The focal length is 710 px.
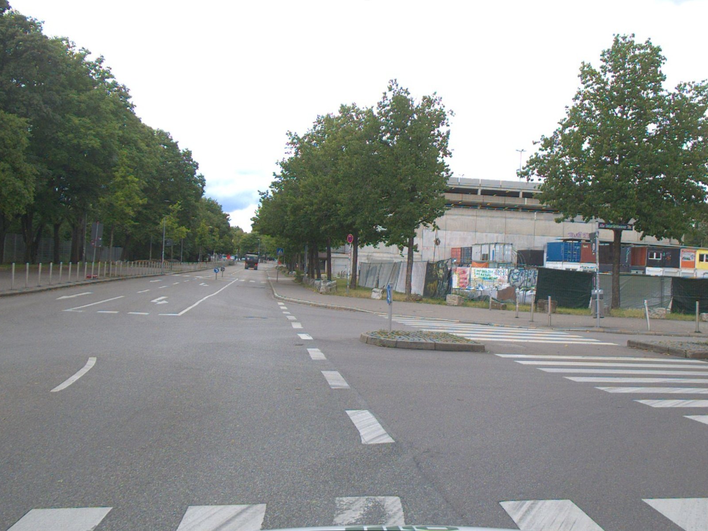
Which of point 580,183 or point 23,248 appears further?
point 23,248

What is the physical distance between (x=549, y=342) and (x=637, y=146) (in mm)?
14059

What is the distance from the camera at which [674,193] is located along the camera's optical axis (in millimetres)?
27923

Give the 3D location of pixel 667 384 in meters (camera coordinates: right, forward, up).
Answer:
(4.49, 10.18, -1.63)

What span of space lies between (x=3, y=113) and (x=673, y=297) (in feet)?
124

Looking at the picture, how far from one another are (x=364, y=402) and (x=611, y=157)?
23.1 m

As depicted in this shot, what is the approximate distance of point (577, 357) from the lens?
534 inches

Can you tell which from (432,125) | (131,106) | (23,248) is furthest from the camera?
(23,248)

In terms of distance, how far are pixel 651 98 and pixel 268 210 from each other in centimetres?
2896

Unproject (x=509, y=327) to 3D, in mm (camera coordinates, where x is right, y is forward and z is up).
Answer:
(4788, 21915, -1805)

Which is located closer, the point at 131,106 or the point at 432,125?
the point at 432,125

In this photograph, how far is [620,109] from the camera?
2978cm

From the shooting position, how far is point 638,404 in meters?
8.46

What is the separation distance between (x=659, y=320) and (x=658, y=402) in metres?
18.8

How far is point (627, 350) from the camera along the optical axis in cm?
1564

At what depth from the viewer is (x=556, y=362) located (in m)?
12.5

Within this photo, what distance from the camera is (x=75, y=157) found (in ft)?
149

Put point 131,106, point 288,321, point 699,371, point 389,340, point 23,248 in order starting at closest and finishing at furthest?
point 699,371 < point 389,340 < point 288,321 < point 131,106 < point 23,248

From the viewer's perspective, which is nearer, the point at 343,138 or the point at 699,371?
the point at 699,371

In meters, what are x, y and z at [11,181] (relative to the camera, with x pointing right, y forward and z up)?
(-16.10, 33.83, 3.79)

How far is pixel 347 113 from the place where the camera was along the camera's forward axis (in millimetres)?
44695

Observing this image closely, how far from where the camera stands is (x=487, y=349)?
46.5ft

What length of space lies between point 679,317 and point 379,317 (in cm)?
1285
